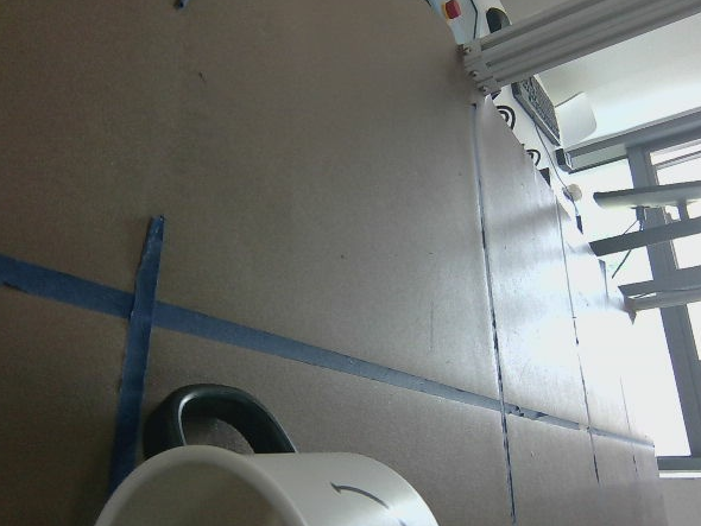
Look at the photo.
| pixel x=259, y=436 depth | 227mm. |
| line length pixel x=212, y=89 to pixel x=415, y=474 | 257mm. |
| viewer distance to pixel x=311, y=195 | 315mm. |
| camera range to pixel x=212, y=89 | 263mm. |
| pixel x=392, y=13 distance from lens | 474mm. |
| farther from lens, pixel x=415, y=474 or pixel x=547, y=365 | Pixel x=547, y=365. |
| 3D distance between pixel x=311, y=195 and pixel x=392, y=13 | 242mm. |
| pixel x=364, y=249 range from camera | 352mm. |
